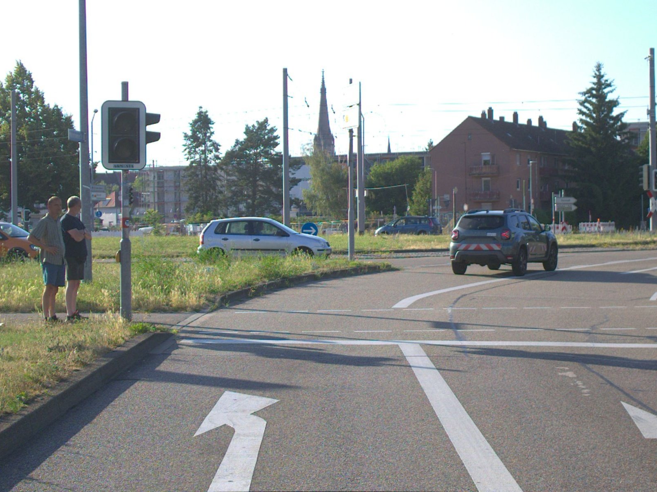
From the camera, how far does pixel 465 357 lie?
15452mm

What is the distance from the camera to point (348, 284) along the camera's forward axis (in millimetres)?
30155

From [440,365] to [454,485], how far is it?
6467 mm

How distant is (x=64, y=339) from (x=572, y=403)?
607 cm

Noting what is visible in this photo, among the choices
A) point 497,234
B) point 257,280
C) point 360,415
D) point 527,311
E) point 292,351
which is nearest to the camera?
point 360,415

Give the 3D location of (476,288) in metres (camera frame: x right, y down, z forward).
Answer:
(3.07, 0.88, 29.30)

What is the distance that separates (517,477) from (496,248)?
25.9 meters

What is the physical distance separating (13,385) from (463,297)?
16192mm

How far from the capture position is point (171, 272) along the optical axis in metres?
27.7

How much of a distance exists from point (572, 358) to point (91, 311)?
8053 mm

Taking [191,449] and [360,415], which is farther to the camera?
[360,415]

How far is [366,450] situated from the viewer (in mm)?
9382

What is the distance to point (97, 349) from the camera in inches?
556

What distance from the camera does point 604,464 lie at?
891cm

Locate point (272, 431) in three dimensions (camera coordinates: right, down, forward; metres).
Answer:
(-0.40, 1.32, 10.01)

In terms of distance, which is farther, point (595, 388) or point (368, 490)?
point (595, 388)

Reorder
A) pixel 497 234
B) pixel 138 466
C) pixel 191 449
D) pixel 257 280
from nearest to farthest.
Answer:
1. pixel 138 466
2. pixel 191 449
3. pixel 257 280
4. pixel 497 234

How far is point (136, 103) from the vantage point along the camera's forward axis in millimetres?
20331

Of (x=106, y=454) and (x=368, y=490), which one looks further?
(x=106, y=454)

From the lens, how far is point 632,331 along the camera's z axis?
63.0 ft

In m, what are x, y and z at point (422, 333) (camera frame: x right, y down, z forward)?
(1.23, 1.14, 18.37)

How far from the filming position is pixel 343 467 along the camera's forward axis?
341 inches

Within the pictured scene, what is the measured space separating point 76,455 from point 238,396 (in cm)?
296
